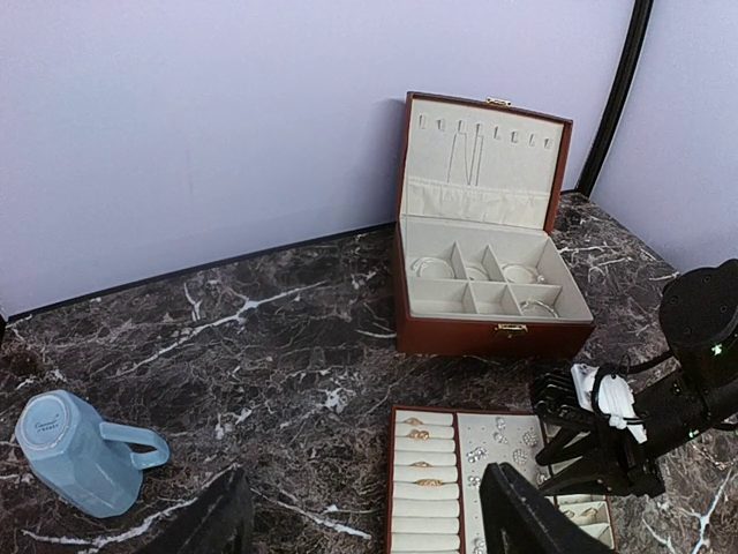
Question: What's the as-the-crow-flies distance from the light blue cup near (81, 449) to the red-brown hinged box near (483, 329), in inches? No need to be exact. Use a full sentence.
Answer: A string stretched from the light blue cup near (81, 449) to the red-brown hinged box near (483, 329) would measure 15 inches.

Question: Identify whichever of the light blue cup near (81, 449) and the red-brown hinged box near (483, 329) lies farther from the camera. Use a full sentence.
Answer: Measured from the camera, the farther of the light blue cup near (81, 449) and the red-brown hinged box near (483, 329) is the red-brown hinged box.

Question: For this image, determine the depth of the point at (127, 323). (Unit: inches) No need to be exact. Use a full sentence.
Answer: The distance from the camera to the point at (127, 323) is 17 inches.

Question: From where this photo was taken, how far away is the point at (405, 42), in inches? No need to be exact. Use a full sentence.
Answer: Relative to the camera, the point at (405, 42) sits at a depth of 18 inches.

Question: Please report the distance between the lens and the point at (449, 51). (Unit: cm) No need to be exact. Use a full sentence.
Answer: Seen from the camera, the point at (449, 51) lies at a depth of 49 centimetres.

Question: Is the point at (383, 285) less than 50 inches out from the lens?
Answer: Yes.

